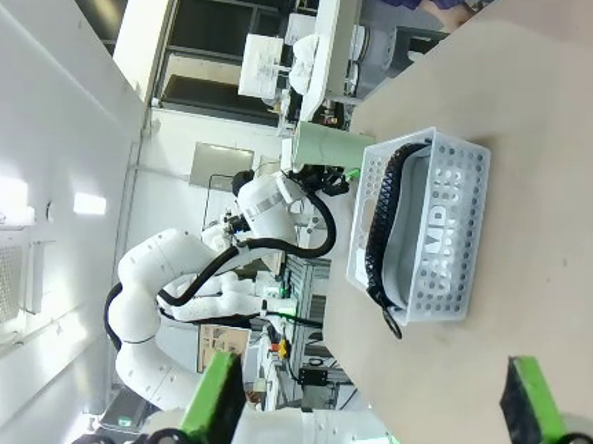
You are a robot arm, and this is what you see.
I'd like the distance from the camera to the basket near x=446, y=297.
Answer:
Approximately 0.53 m
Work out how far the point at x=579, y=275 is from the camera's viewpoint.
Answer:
Approximately 0.35 m
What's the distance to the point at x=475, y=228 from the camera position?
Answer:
Approximately 0.53 m
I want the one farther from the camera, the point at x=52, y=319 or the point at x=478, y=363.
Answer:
The point at x=52, y=319
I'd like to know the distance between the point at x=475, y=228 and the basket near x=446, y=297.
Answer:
Approximately 0.08 m
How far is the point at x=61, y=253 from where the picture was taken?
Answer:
Approximately 3.31 m
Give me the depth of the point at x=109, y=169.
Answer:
Approximately 4.11 m
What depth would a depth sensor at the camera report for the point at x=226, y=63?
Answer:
Approximately 4.70 m
